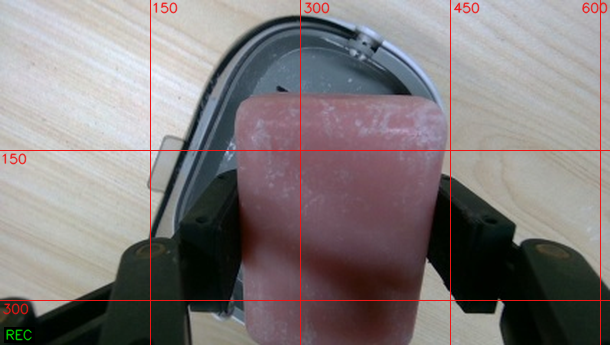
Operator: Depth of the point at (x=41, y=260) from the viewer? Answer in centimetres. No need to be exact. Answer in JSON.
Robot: {"result_cm": 20}
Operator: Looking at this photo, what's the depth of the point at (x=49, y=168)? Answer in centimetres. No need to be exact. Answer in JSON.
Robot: {"result_cm": 18}
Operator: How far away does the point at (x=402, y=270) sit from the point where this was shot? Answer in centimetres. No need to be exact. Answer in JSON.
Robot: {"result_cm": 8}
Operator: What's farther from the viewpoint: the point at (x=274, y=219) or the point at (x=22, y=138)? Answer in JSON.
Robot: {"result": "point at (x=22, y=138)"}
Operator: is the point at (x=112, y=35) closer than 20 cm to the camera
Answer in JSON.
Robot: {"result": true}
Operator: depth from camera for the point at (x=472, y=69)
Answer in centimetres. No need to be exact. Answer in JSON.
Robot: {"result_cm": 15}
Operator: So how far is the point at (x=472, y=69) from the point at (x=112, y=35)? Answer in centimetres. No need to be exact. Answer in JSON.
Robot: {"result_cm": 18}
